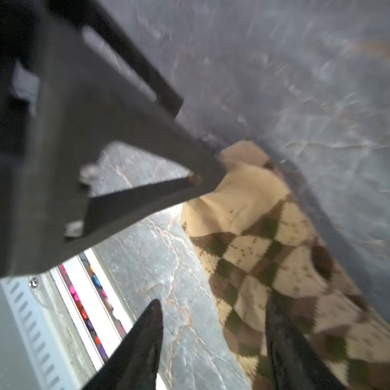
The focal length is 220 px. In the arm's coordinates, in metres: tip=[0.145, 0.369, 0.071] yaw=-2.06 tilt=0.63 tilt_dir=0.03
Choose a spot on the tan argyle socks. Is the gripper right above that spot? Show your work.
Tan argyle socks: at (269, 257)
Where the gripper would land: (237, 282)
Offset right in the image ~ 0.019 m
Offset up in the image ~ 0.016 m
Image right, in the arm's axes = (cos(yaw), sin(yaw)) = (cos(-2.06), sin(-2.06)) = (-0.470, -0.883)
Image up, in the arm's axes = (-sin(yaw), cos(yaw)) = (0.883, -0.470)
Move = offset right * image right + offset up * image up = 0.019 * (-0.470, -0.883) + 0.016 * (0.883, -0.470) = (0.005, -0.024) m
Target = tip + move = (0.145, 0.369) + (0.005, -0.024) = (0.150, 0.345) m
Distance to move = sqrt(0.005**2 + (-0.024)**2) = 0.025 m
Lined up (within 0.02 m)? 0.025 >= 0.02, so no
